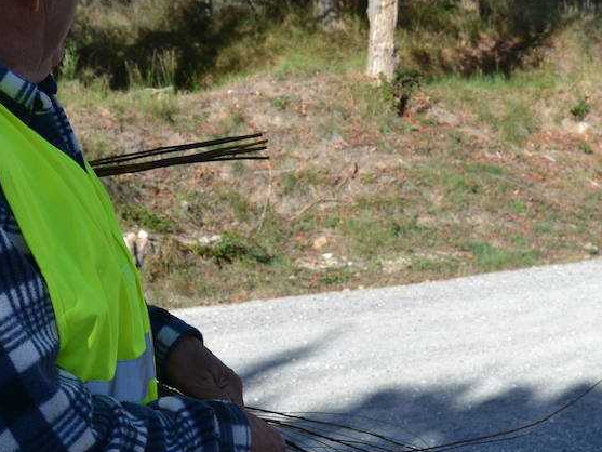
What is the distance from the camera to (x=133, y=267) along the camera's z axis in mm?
1701

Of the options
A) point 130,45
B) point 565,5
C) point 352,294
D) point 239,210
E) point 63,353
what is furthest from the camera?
point 565,5

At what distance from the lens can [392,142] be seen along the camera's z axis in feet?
49.9

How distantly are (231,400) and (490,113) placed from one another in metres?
15.6

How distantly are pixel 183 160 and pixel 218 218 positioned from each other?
953cm

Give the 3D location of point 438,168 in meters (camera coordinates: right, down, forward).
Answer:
(1.78, -0.75, 14.47)

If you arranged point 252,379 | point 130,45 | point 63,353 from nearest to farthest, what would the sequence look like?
point 63,353 < point 252,379 < point 130,45

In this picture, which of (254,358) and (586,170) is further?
(586,170)

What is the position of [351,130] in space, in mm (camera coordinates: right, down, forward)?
(695, -1301, 15212)

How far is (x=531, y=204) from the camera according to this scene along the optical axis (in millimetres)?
13701

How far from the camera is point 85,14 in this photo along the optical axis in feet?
65.5

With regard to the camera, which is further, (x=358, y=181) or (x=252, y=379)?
(x=358, y=181)

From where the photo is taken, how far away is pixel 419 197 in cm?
1341

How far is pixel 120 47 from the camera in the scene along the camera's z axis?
761 inches

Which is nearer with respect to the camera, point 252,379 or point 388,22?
point 252,379

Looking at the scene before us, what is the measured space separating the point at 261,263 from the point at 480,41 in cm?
1165

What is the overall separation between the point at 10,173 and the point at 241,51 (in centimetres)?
1834

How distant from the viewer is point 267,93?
1588cm

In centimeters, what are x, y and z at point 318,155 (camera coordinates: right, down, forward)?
(23, -91, 1437)

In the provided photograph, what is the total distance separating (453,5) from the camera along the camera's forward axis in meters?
22.4

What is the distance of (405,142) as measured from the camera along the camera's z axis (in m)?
15.3

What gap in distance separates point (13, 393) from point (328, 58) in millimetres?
17368

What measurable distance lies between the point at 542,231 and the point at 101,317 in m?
11.5
